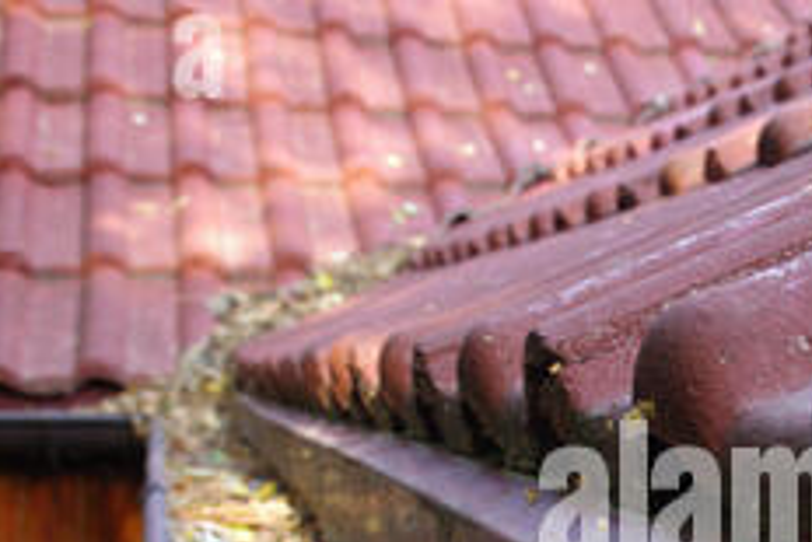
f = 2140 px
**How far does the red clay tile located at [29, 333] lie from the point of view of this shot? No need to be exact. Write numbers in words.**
sixteen feet

